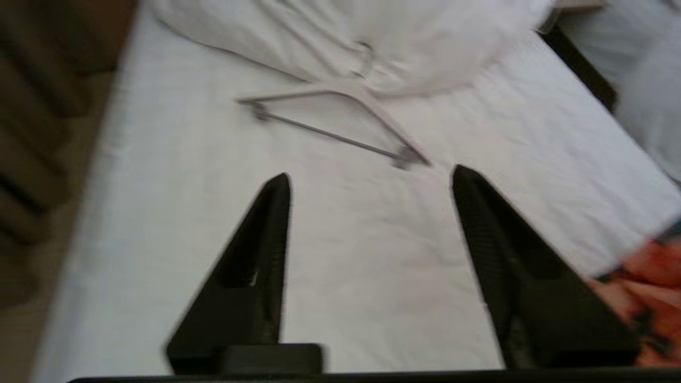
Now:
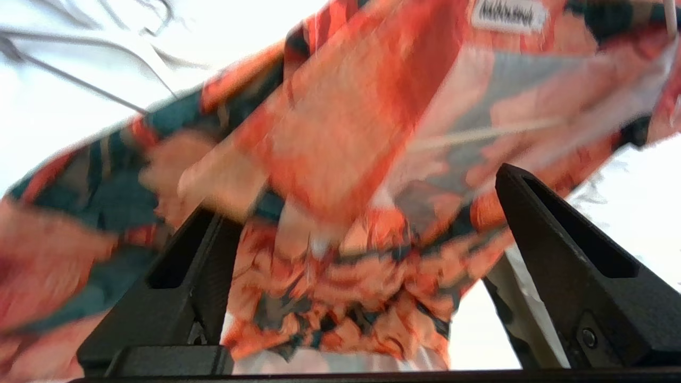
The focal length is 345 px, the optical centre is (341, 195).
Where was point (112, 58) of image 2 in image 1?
[330, 104]
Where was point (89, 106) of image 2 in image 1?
[324, 149]
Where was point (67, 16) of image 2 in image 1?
[289, 76]
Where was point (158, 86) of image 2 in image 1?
[371, 122]
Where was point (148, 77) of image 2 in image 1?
[361, 116]
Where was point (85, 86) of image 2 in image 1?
[315, 133]
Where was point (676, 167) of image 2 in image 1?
out of view
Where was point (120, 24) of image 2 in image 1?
[334, 73]
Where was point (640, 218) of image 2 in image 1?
out of view
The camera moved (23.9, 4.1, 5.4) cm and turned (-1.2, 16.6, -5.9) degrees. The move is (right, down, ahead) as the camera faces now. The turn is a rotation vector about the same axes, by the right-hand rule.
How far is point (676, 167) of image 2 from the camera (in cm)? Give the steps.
Match in image 1: out of view, so can't triangulate
Estimated depth: about 106.6 cm
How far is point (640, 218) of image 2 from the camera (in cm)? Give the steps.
Match in image 1: out of view, so can't triangulate
Estimated depth: about 87.0 cm
